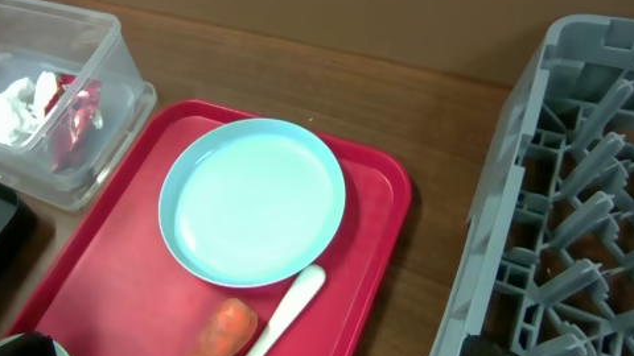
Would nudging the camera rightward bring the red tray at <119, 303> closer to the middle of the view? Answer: no
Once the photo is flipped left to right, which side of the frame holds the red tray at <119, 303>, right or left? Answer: right
